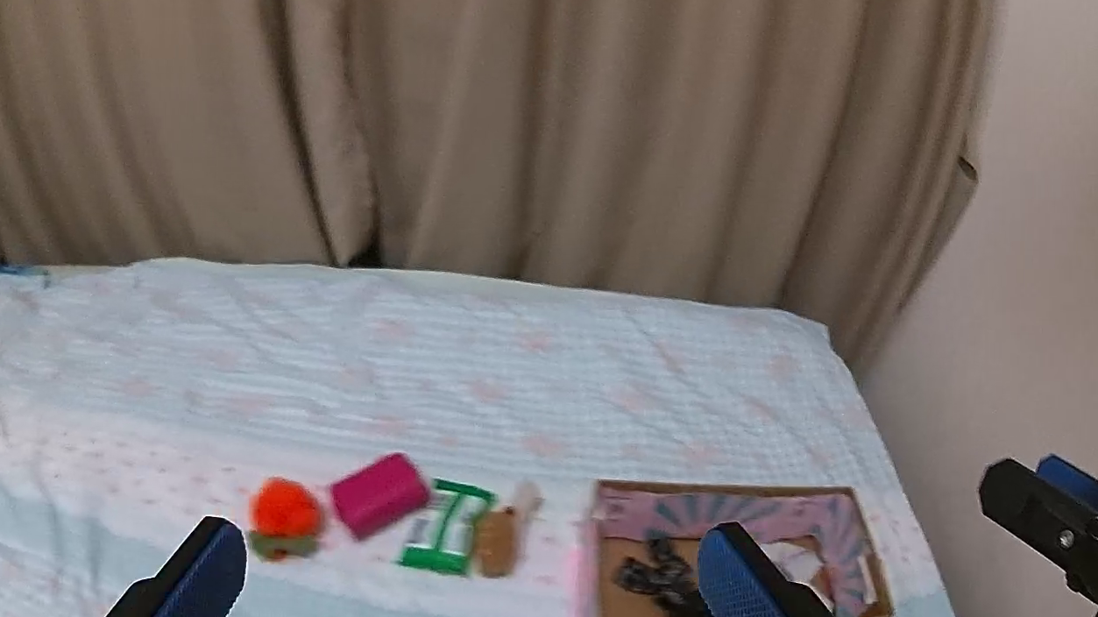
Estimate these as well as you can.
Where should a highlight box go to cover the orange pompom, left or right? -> Left
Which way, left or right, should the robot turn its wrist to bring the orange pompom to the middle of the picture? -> Left
